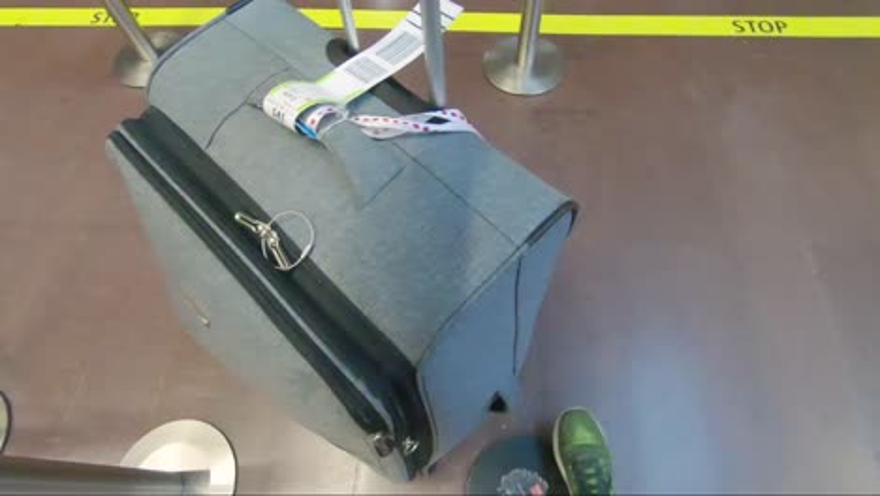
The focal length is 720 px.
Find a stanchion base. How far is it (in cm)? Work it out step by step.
Pixel: (519, 77)
Edge pixels: (484, 66), (563, 70)
Apparent span = √((563 − 484)² + (70 − 66)²) = 79 px
Real span ≈ 31.0 cm
Depth = focal length × real span ÷ apparent span = 720 × 31.0 ÷ 79 = 282.5 cm
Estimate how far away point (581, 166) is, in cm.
260.2
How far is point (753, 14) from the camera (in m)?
3.074
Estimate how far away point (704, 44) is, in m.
2.958
